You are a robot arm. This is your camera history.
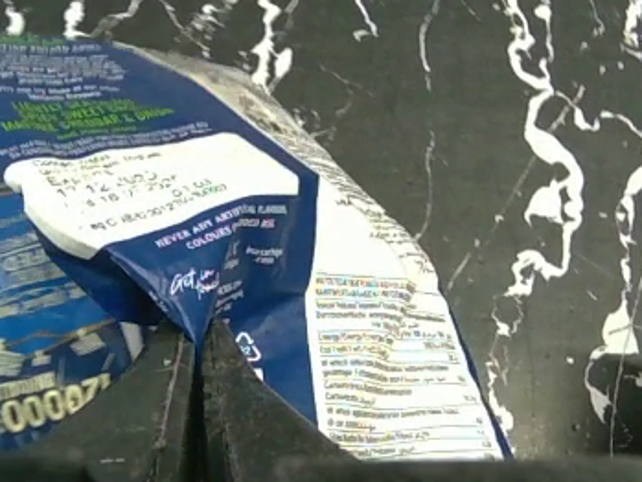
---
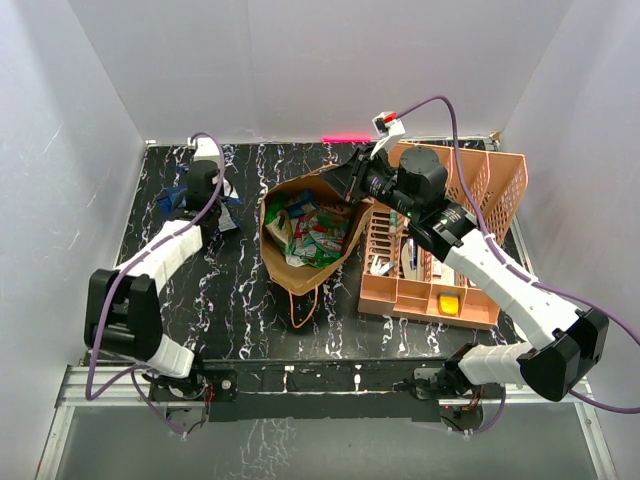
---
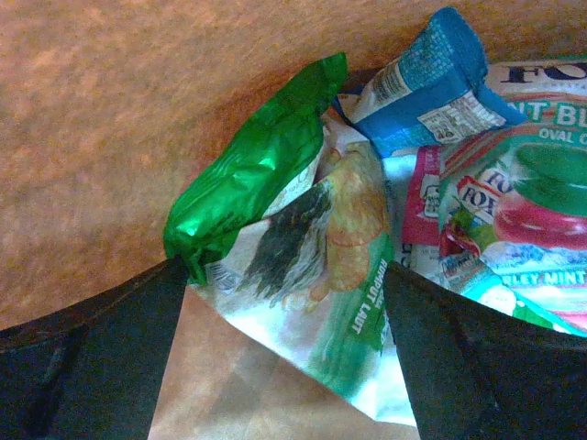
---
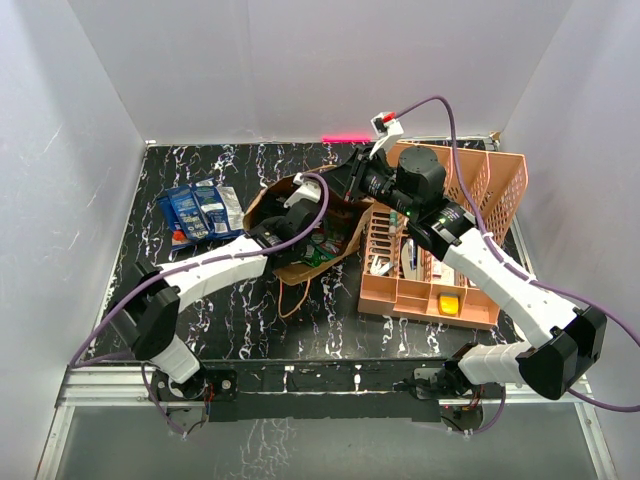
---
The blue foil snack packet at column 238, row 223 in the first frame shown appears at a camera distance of 138 mm.
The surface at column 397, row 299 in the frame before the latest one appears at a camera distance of 128 mm.
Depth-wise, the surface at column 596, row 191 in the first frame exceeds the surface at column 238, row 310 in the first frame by 192 mm.
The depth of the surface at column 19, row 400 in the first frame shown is 260 mm.
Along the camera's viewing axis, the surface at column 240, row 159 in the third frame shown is 139 mm out.
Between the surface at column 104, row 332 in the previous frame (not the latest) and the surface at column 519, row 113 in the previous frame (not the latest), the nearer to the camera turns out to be the surface at column 104, row 332 in the previous frame (not the latest).
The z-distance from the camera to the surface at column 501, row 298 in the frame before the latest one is 169 mm.
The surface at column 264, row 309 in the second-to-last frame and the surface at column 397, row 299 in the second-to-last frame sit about 55 mm from each other.
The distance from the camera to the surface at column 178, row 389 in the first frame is 102 mm.
